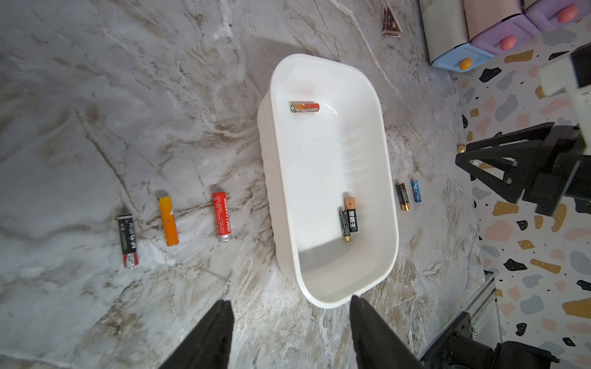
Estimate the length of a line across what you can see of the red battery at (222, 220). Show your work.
Physical size: about 4.8 cm
Endpoints: (219, 192), (225, 241)
Size in the image = sqrt((225 - 219)^2 + (241 - 192)^2) = 49 px
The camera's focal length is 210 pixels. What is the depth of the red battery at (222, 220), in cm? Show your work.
Depth = focal length * physical size / size in the image = 210 * 4.8 / 49 = 20.6 cm
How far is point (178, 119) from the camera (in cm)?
20.8
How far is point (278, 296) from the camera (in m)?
0.251
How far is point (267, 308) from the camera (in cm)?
24.3
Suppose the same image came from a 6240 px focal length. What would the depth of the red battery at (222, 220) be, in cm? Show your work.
Depth = focal length * physical size / size in the image = 6240 * 4.8 / 49 = 611.3 cm
